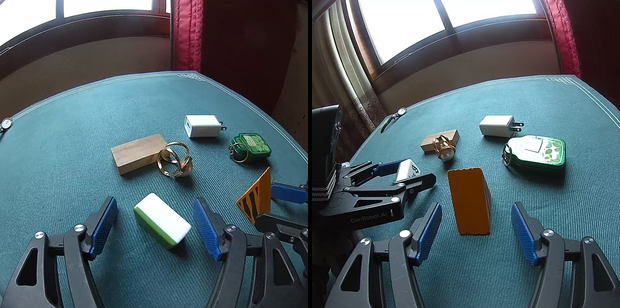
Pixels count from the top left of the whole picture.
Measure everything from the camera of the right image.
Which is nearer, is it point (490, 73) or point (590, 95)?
point (590, 95)

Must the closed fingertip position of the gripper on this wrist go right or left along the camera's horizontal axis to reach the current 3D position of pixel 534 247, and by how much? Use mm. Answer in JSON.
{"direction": "right", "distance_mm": 24}

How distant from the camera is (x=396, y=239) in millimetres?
65

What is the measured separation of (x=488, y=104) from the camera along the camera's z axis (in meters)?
0.289

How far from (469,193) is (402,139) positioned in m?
0.259

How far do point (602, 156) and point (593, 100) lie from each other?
0.172 m

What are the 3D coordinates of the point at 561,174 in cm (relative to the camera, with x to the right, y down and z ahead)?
(9.6, 1.9, 12.3)

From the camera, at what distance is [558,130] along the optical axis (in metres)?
0.169

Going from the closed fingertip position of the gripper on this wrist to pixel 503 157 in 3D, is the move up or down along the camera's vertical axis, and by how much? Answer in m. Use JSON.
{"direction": "up", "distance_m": 0.044}

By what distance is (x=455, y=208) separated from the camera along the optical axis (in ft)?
0.381

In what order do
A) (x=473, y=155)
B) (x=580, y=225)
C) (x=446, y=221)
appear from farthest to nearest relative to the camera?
(x=473, y=155) → (x=446, y=221) → (x=580, y=225)

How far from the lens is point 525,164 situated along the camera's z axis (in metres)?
0.131

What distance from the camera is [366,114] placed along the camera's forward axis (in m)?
0.721

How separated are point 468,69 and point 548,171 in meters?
0.653

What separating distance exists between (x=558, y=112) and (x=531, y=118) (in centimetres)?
5.2

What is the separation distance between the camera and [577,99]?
8.38 inches

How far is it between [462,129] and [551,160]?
160 mm

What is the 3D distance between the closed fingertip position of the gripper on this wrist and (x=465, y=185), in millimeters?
27

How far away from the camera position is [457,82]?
2.183 ft

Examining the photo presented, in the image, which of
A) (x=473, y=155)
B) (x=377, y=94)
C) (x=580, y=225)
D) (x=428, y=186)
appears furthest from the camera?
(x=377, y=94)

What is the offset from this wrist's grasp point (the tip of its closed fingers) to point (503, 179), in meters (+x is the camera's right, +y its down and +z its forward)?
(0.027, -0.021, 0.020)

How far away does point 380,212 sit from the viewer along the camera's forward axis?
3.71 inches

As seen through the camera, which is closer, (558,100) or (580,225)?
(580,225)

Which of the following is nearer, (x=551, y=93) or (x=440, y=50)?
(x=551, y=93)

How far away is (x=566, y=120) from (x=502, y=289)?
22.7 centimetres

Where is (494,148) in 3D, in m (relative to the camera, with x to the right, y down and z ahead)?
(0.036, -0.007, 0.184)

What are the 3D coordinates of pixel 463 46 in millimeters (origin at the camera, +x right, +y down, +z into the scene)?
(-23, -505, 544)
